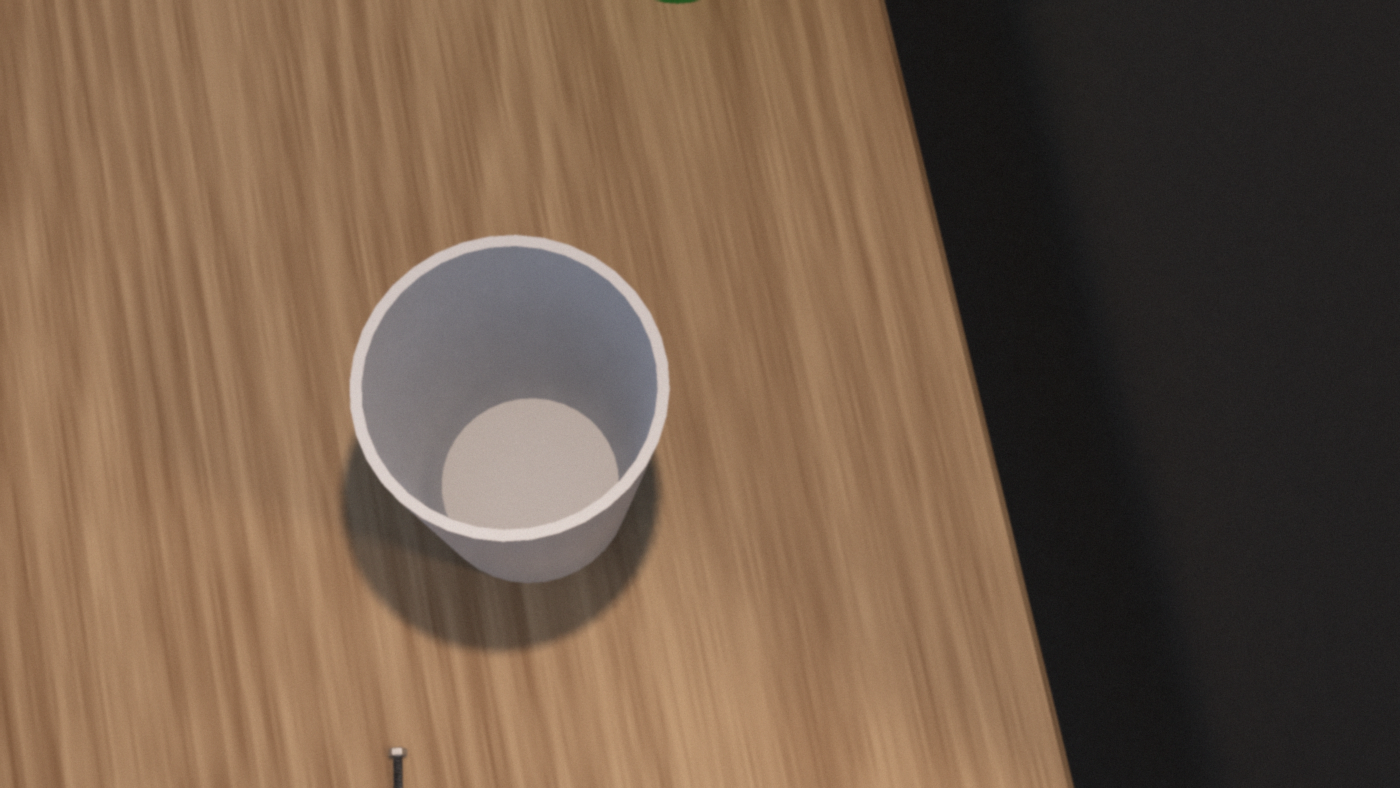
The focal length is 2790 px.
The z-distance from the camera to the cup seen at (512, 401) is eighty-two centimetres.
By my estimate, the spot at pixel (464, 495) is eighty-one centimetres from the camera.
The picture puts the spot at pixel (481, 408) at a depth of eighty-one centimetres.
From the lens, the spot at pixel (597, 495) is about eighty-one centimetres away.
In the real scene, the spot at pixel (481, 408) and the cup seen at (512, 401) are separated by one centimetre, point to point.
From the viewpoint of this photo, the spot at pixel (395, 468) is seventy-four centimetres away.
The distance separating the spot at pixel (370, 233) and the spot at pixel (395, 468) is roughly twelve centimetres.
The scene depth at the spot at pixel (1154, 776) is eighty-eight centimetres.
